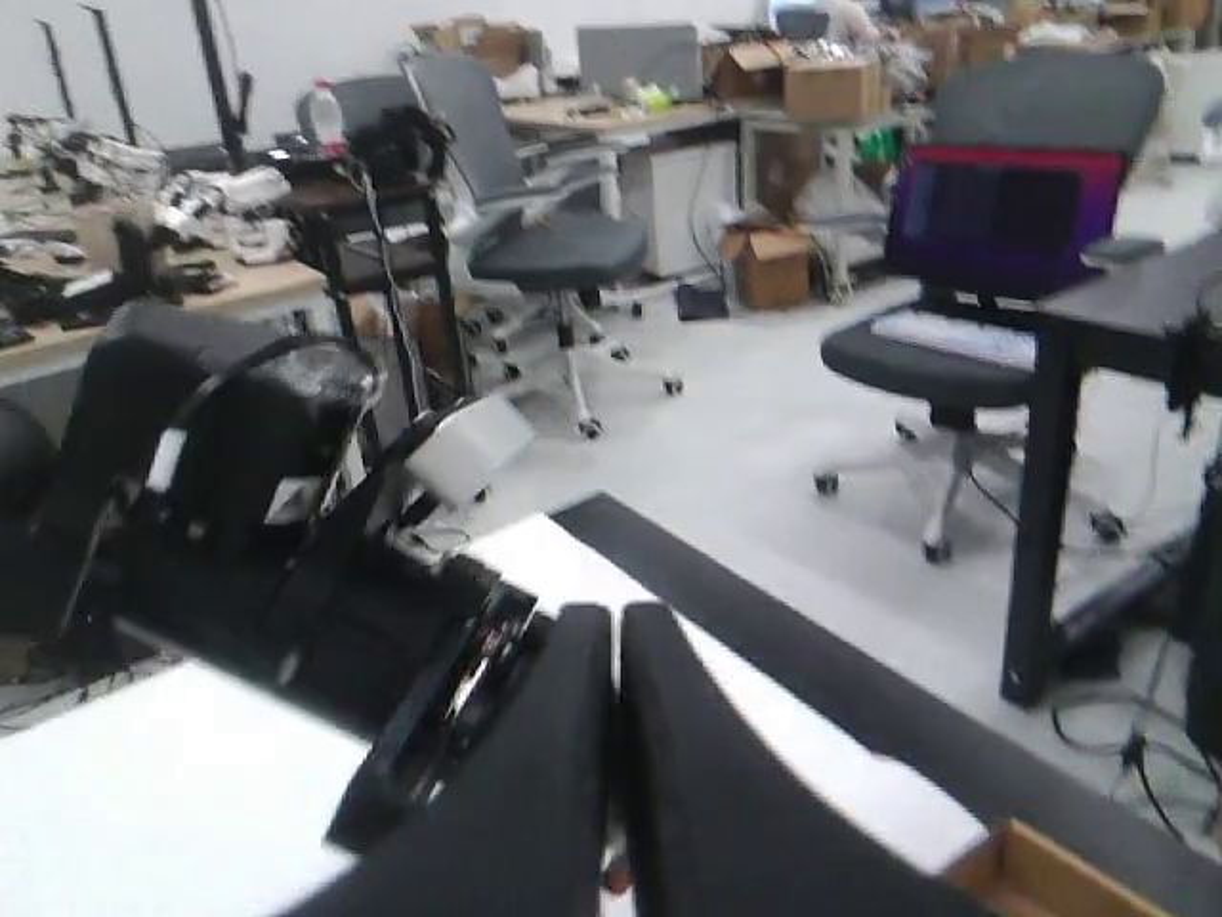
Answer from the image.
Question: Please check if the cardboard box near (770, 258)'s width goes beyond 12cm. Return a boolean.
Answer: True

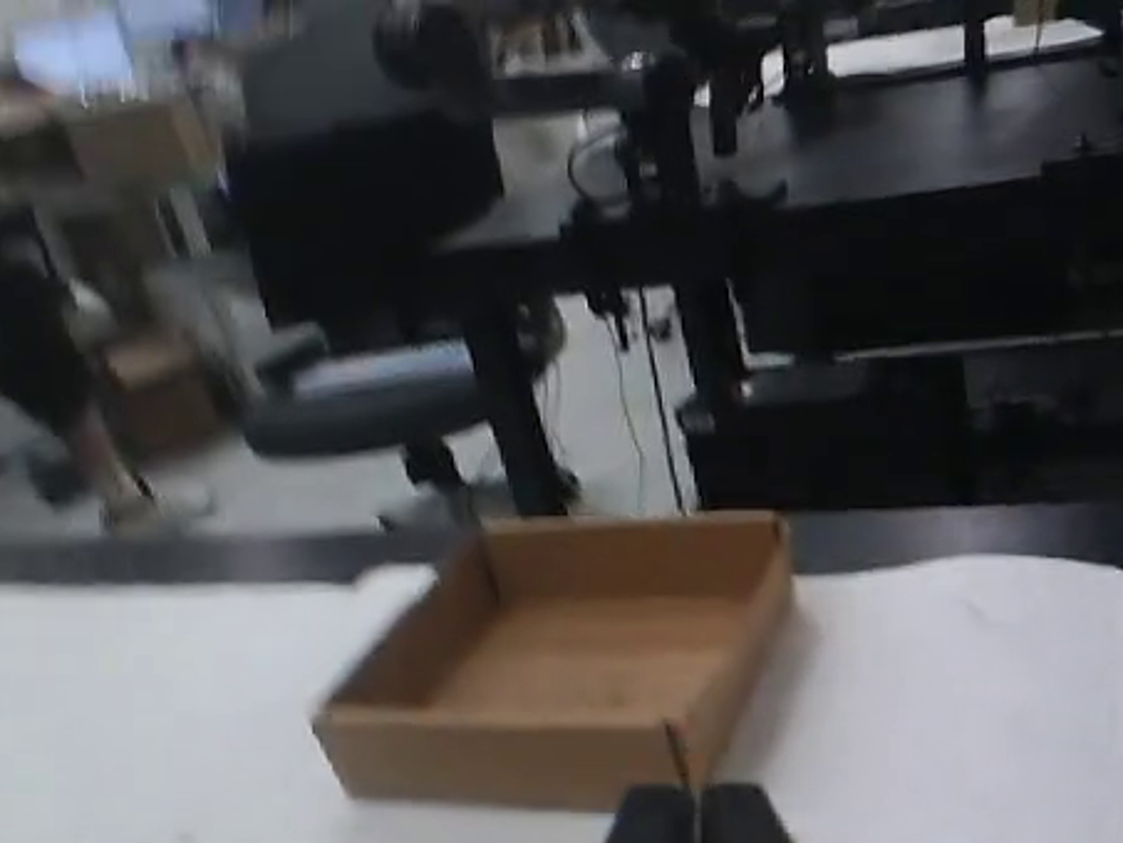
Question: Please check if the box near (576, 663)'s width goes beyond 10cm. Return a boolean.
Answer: True

